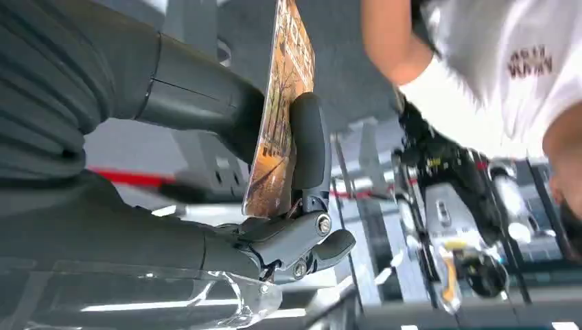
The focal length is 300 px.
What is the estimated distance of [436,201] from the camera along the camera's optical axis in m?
1.38

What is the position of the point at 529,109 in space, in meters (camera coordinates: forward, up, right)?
(0.675, 0.132, 0.547)

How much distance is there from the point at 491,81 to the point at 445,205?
0.78 m

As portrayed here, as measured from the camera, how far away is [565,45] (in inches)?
25.02

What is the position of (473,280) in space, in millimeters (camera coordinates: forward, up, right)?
(1293, -499, 802)

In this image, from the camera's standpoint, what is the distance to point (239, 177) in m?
1.03

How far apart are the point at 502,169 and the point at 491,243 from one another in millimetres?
314

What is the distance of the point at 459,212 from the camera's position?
51.46 inches

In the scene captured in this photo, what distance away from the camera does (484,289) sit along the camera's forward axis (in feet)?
4.17

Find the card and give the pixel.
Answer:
(280, 117)

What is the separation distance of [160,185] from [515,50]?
1020mm

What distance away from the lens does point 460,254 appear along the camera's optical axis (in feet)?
4.32

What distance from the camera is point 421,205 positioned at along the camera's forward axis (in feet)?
4.89

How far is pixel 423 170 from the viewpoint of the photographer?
1.47m

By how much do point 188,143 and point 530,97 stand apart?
93.0 cm
